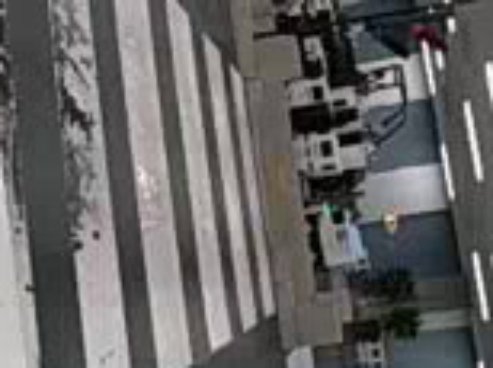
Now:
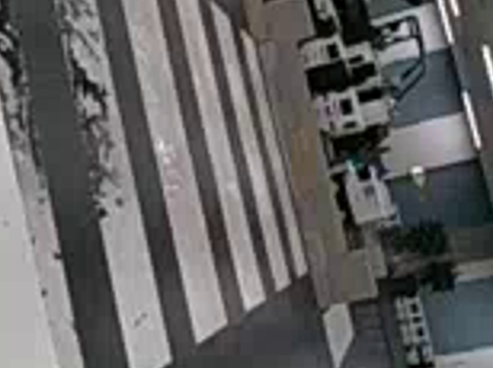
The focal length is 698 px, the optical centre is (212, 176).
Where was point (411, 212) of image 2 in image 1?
[380, 258]
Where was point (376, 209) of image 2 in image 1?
[346, 253]
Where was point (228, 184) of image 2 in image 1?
[205, 220]
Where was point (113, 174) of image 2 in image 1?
[92, 206]
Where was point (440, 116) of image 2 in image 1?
[416, 165]
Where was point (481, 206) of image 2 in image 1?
[449, 256]
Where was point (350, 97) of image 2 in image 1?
[331, 139]
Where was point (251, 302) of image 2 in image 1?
[217, 342]
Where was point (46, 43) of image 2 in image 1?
[38, 70]
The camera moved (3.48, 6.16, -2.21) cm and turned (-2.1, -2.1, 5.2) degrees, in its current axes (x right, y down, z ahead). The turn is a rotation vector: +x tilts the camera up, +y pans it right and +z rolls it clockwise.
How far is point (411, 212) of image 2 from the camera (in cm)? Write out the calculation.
In image 1: (380, 258)
Lens distortion: small
Without the rotation = (380, 258) rotated by (2.1, 2.1, -5.2) degrees = (412, 216)
Shift in y = 216 - 212 = 4 px, too small to triangulate
Depth: about 1294.5 cm
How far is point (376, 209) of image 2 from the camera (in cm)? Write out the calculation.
In image 1: (346, 253)
Lens distortion: small
Without the rotation = (346, 253) rotated by (2.1, 2.1, -5.2) degrees = (378, 214)
Shift in y = 214 - 209 = 5 px, too small to triangulate
Depth: about 921.4 cm
